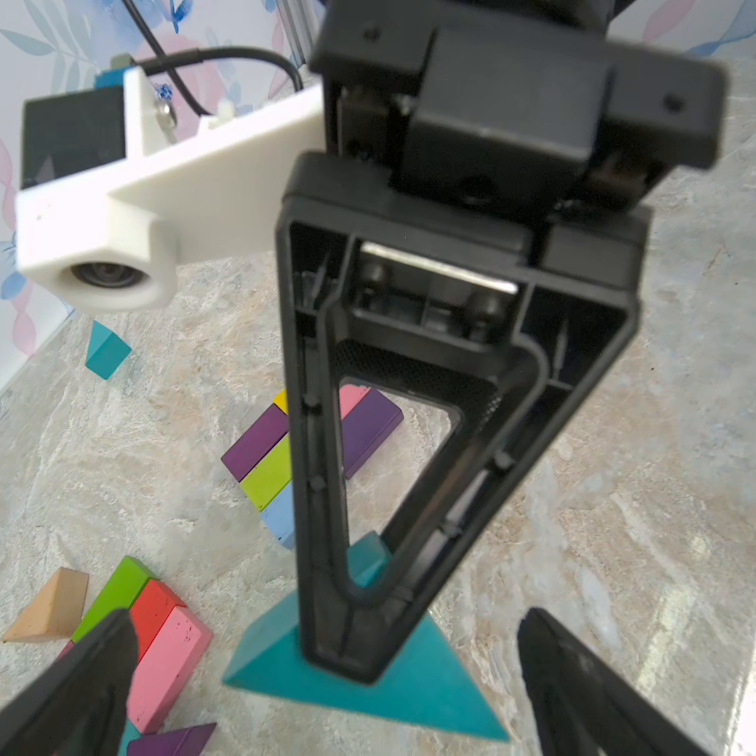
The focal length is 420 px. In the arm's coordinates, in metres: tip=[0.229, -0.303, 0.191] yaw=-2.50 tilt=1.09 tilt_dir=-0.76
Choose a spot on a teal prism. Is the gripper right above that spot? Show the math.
Teal prism: at (445, 698)
Spot straight below the gripper: (330, 624)
Error right in the image ~ 0.020 m
Error up in the image ~ -0.013 m
Image right, in the arm's axes = (cos(yaw), sin(yaw)) = (cos(-2.50), sin(-2.50)) = (-0.801, -0.598)
Image up, in the arm's axes = (-sin(yaw), cos(yaw)) = (0.598, -0.801)
Move = error right * image right + error up * image up = 0.020 * (-0.801, -0.598) + (-0.013) * (0.598, -0.801) = (-0.024, -0.002) m
Goal = tip + move = (0.229, -0.303) + (-0.024, -0.002) = (0.205, -0.305) m
Distance to move = sqrt((-0.024)**2 + (-0.002)**2) = 0.024 m
Lined up (within 0.02 m)? 0.024 >= 0.02, so no
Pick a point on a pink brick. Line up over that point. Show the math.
Pink brick: at (166, 662)
Spot straight below the gripper: (330, 624)
Error right in the image ~ -0.164 m
Error up in the image ~ 0.004 m
Image right, in the arm's axes = (cos(yaw), sin(yaw)) = (cos(-2.50), sin(-2.50)) = (-0.801, -0.598)
Image up, in the arm's axes = (-sin(yaw), cos(yaw)) = (0.598, -0.801)
Move = error right * image right + error up * image up = -0.164 * (-0.801, -0.598) + 0.004 * (0.598, -0.801) = (0.134, 0.095) m
Goal = tip + move = (0.229, -0.303) + (0.134, 0.095) = (0.363, -0.208) m
Distance to move = sqrt(0.134**2 + 0.095**2) = 0.164 m
Already lined up (within 0.02 m)? 0.164 >= 0.02, so no
